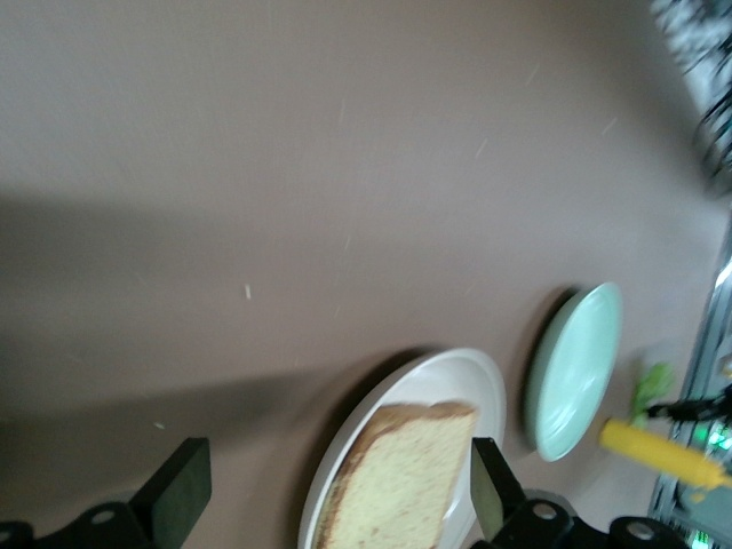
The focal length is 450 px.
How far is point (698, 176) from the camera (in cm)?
81.8
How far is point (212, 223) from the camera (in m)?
0.187
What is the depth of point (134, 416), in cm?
18.1
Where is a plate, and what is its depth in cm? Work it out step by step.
Location: (573, 365)
Edge pixels: (542, 456), (599, 286)
Apparent span = sqrt((599 - 542)^2 + (456 - 286)^2) = 179 px
Real span: about 19.2 cm
Depth = focal length * real span / apparent span = 450 * 19.2 / 179 = 48.3 cm
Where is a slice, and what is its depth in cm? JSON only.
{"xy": [390, 494], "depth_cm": 28.1}
